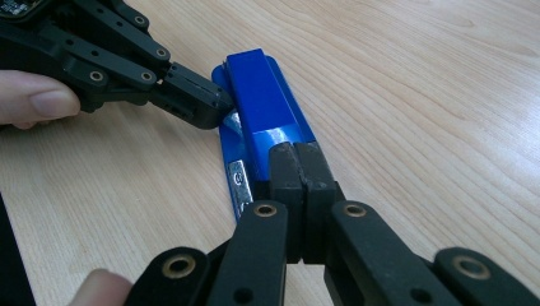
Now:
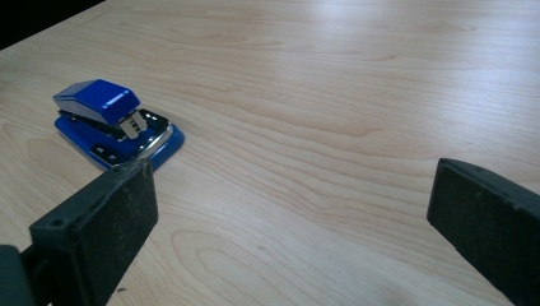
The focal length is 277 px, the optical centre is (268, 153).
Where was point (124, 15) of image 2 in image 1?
out of view
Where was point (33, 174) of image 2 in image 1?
[196, 152]
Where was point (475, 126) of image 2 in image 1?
out of view
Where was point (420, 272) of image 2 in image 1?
out of view
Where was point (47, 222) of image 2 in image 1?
on the gripper
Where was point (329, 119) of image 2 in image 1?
out of view
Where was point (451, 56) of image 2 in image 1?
out of view
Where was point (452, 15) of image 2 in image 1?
out of view
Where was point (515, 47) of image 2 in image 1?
out of view
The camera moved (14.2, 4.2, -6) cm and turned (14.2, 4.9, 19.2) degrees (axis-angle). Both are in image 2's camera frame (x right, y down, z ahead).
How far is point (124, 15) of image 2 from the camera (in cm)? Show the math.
Match in image 1: out of view, so can't triangulate
Estimated depth ≈ 48.6 cm
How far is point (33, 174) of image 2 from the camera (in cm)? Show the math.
Match in image 1: (196, 152)
Lens distortion: small
Corrected for the turn = (196, 152) rotated by (-14.2, -4.9, -19.2) degrees = (183, 252)
Disparity in x = 183 − 33 = 150 px
Pixels from centre = 183 − 268 = -85 px
Depth = (focal length × move right − pixels from centre × move ahead) ÷ disparity = (277 × 14.2 − (-85) × (-6)) ÷ 150 = (3933.4 − 510) ÷ 150 = 3423.4 ÷ 150 = 22.8 cm
